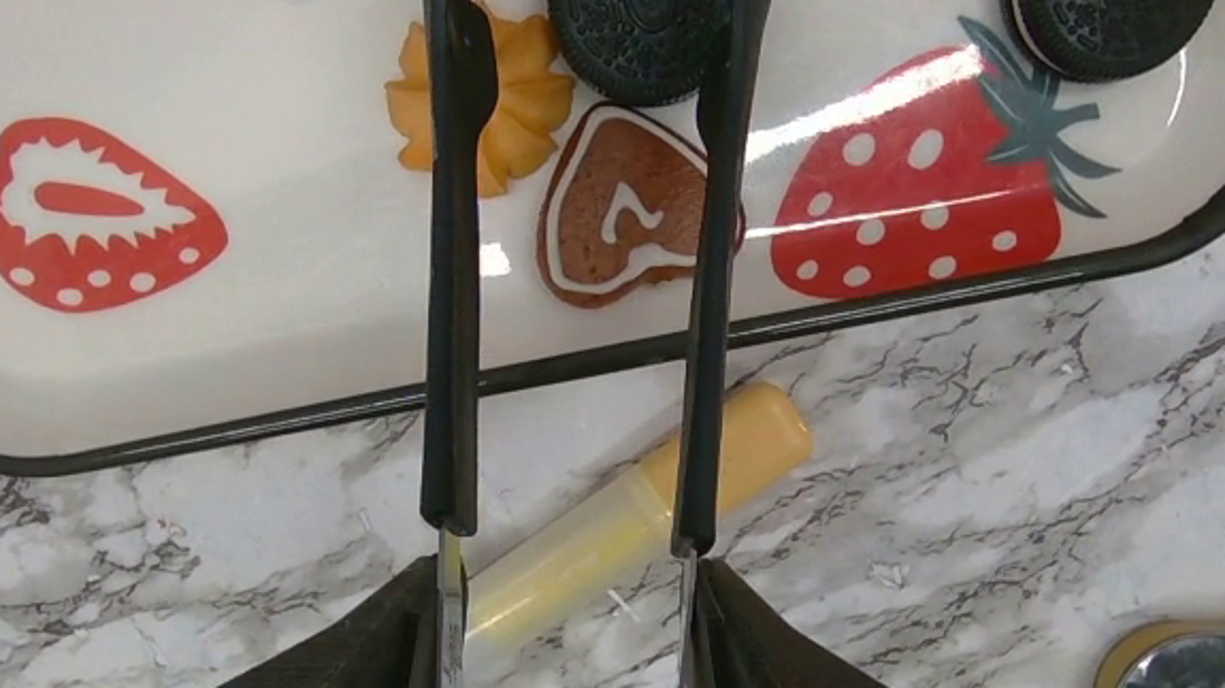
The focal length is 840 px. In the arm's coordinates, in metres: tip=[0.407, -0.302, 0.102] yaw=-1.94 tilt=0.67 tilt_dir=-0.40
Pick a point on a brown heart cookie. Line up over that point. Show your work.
Brown heart cookie: pixel (618, 226)
Going straight down, the gripper lands at: (578, 480)
Offset right in the picture ≈ 0.010 m
Offset up in the picture ≈ 0.065 m
Picture right, in the arm's axes = (cos(yaw), sin(yaw)) = (cos(-1.94), sin(-1.94)) = (-0.361, -0.933)
Picture up, in the arm's axes = (-sin(yaw), cos(yaw)) = (0.933, -0.361)
Move = offset right × picture right + offset up × picture up = 0.010 × (-0.361, -0.933) + 0.065 × (0.933, -0.361) = (0.057, -0.033) m
New position = tip + move = (0.407, -0.302) + (0.057, -0.033) = (0.464, -0.335) m
Length of the move = √(0.057² + (-0.033)²) = 0.066 m
Already lined up (within 0.02 m)? 0.066 ≥ 0.02, so no
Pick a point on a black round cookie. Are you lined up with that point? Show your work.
Black round cookie: pixel (1102, 13)
Going straight down, the gripper lands at: (578, 480)
Offset right in the picture ≈ 0.120 m
Offset up in the picture ≈ 0.112 m
Picture right, in the arm's axes = (cos(yaw), sin(yaw)) = (cos(-1.94), sin(-1.94)) = (-0.361, -0.933)
Picture up, in the arm's axes = (-sin(yaw), cos(yaw)) = (0.933, -0.361)
Move = offset right × picture right + offset up × picture up = 0.120 × (-0.361, -0.933) + 0.112 × (0.933, -0.361) = (0.061, -0.152) m
New position = tip + move = (0.407, -0.302) + (0.061, -0.152) = (0.468, -0.454) m
Length of the move = √(0.061² + (-0.152)²) = 0.164 m
Lined up (within 0.02 m)? 0.164 ≥ 0.02, so no
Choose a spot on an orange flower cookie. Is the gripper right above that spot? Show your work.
Orange flower cookie: pixel (533, 96)
Going straight down, the gripper lands at: (578, 480)
Offset right in the picture ≈ -0.009 m
Offset up in the picture ≈ 0.094 m
Picture right, in the arm's axes = (cos(yaw), sin(yaw)) = (cos(-1.94), sin(-1.94)) = (-0.361, -0.933)
Picture up, in the arm's axes = (-sin(yaw), cos(yaw)) = (0.933, -0.361)
Move = offset right × picture right + offset up × picture up = -0.009 × (-0.361, -0.933) + 0.094 × (0.933, -0.361) = (0.091, -0.026) m
New position = tip + move = (0.407, -0.302) + (0.091, -0.026) = (0.498, -0.328) m
Length of the move = √(0.091² + (-0.026)²) = 0.095 m
Lined up (within 0.02 m)? 0.095 ≥ 0.02, so no
